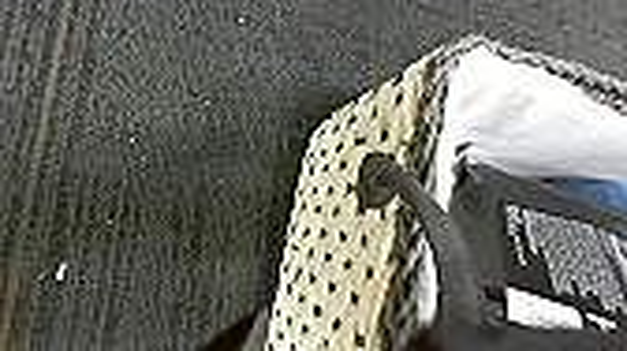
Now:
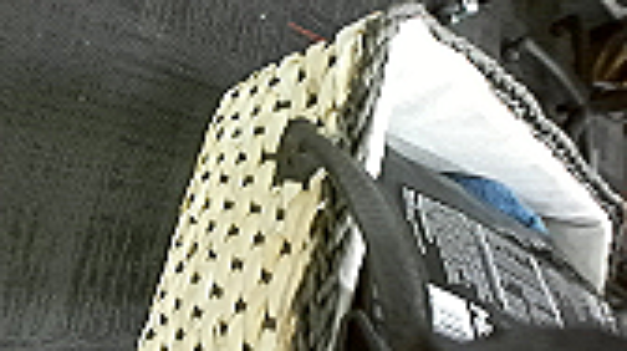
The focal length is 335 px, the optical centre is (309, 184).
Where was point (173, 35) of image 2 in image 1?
[262, 92]
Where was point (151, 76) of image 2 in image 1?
[248, 130]
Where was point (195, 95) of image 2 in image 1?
[286, 139]
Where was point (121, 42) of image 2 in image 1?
[223, 107]
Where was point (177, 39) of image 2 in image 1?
[265, 94]
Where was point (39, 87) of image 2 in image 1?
[168, 156]
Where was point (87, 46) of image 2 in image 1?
[199, 116]
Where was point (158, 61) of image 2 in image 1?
[253, 116]
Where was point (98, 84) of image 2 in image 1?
[210, 144]
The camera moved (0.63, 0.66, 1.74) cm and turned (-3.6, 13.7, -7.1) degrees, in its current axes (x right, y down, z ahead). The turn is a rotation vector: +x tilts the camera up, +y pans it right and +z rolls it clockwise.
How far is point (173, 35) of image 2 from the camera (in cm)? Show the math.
Match in image 1: (262, 92)
Lens distortion: small
Corrected for the turn = (262, 92) rotated by (3.6, -13.7, 7.1) degrees = (189, 52)
Shift in y = 52 - 35 = 17 px
Pixels from centre = 52 - 184 = -132 px
Depth = (focal length * move down - pixels from centre * move ahead) / shift = (335 * 0.66 - (-132) * 1.74) / 17 = (221.1 - (-229.68)) / 17 = 450.78 / 17 = 26.5 cm
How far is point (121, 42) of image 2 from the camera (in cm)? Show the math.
Match in image 1: (223, 107)
Lens distortion: small
Corrected for the turn = (223, 107) rotated by (3.6, -13.7, 7.1) degrees = (141, 59)
Shift in x = 141 - 121 = 20 px
Pixels from centre = 141 - 309 = -168 px
Depth = (focal length * move right - pixels from centre * move ahead) / shift = (335 * 0.63 - (-168) * 1.74) / 20 = (211.05 - (-292.32)) / 20 = 503.37 / 20 = 25.2 cm
